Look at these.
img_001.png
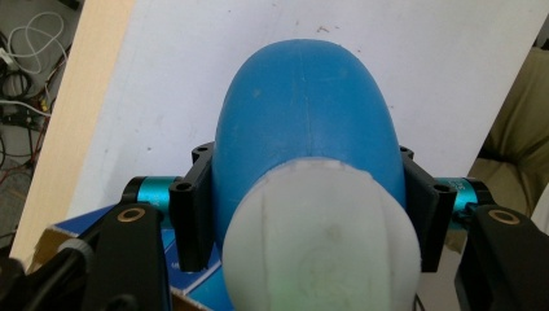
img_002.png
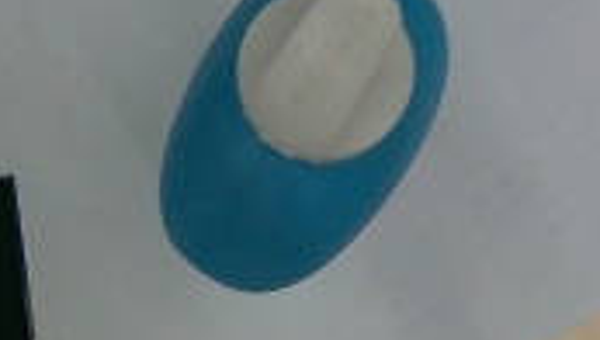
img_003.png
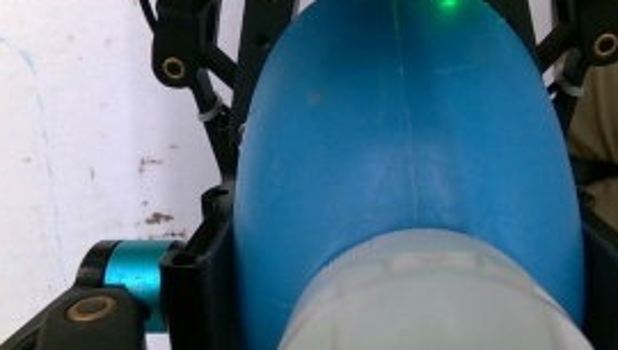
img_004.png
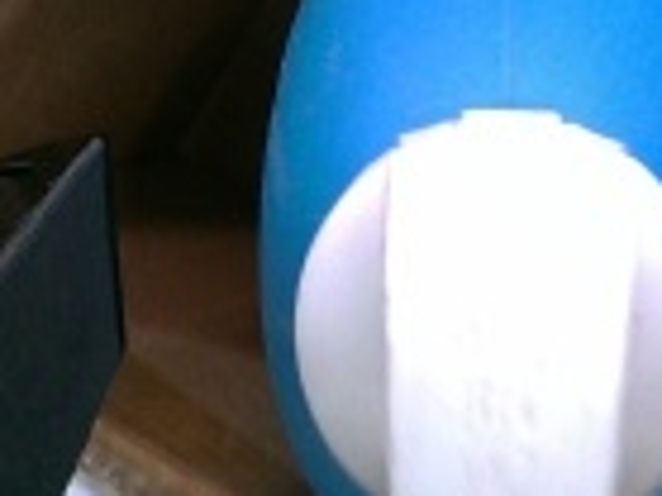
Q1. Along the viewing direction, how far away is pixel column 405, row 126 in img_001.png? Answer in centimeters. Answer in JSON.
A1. {"result_cm": 36.1}

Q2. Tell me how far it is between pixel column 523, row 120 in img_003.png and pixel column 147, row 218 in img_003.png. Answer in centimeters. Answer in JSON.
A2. {"result_cm": 26.4}

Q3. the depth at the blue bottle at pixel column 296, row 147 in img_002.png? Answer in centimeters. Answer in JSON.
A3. {"result_cm": 14.0}

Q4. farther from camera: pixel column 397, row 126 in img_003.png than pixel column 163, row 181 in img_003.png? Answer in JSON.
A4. {"result": false}

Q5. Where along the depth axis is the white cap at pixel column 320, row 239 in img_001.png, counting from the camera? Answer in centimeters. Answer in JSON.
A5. {"result_cm": 5.8}

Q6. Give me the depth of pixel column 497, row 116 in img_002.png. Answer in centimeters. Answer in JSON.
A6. {"result_cm": 33.5}

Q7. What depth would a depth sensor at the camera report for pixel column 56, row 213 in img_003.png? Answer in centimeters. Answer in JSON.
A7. {"result_cm": 30.9}

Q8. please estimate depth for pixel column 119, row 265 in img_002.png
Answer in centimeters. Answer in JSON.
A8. {"result_cm": 32.6}

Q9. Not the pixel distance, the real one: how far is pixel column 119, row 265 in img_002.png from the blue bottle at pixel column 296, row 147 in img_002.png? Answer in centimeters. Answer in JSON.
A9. {"result_cm": 20.7}

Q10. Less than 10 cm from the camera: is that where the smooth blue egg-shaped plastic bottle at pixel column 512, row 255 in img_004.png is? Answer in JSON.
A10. {"result": true}

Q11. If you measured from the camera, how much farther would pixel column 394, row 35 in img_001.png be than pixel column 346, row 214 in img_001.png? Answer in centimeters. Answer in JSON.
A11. {"result_cm": 29.4}

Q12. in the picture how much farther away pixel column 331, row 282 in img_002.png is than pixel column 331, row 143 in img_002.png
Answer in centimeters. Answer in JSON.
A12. {"result_cm": 19.2}

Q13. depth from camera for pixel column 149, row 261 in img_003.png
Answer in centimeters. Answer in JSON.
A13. {"result_cm": 8.7}

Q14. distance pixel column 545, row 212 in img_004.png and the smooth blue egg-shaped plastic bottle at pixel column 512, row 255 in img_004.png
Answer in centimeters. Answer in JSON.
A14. {"result_cm": 0.5}

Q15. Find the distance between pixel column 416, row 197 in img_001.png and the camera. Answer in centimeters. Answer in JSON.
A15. {"result_cm": 8.7}

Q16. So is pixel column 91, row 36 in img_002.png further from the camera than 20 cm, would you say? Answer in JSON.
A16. {"result": true}

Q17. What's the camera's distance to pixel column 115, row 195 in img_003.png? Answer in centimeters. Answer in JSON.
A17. {"result_cm": 30.6}

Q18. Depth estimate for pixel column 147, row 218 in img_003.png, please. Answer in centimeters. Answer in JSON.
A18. {"result_cm": 30.5}

